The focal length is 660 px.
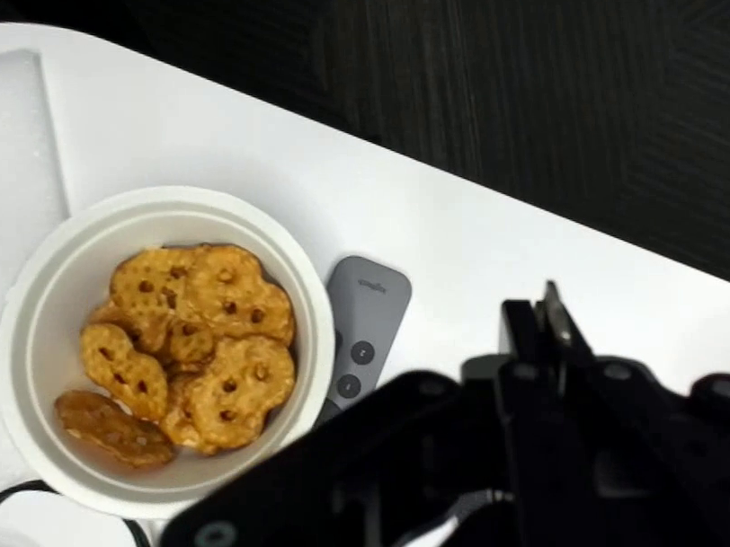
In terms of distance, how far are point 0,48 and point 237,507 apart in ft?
1.30

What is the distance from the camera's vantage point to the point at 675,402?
0.12 m

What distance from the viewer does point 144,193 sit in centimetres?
32.6

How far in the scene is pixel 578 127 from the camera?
1.18m

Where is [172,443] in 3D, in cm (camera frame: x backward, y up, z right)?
(-34.5, -8.7, -9.8)

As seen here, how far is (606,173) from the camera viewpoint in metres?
1.17

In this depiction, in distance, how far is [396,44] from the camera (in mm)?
1207

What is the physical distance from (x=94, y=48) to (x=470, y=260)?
254 millimetres

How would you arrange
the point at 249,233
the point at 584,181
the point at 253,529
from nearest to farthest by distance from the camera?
1. the point at 253,529
2. the point at 249,233
3. the point at 584,181

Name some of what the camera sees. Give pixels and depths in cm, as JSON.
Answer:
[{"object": "spatula", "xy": [559, 322], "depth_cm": 15.0}, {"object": "grey remote", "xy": [371, 304], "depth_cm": 36.7}]

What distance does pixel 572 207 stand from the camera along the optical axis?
1.16 metres

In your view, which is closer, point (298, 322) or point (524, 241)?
point (298, 322)

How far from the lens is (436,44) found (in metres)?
1.21

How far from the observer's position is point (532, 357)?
13.3cm

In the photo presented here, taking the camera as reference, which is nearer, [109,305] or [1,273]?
[109,305]

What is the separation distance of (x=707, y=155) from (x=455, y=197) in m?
0.99

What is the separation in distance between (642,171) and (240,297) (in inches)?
40.12

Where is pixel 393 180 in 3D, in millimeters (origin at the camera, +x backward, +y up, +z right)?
(-384, 54, 17)
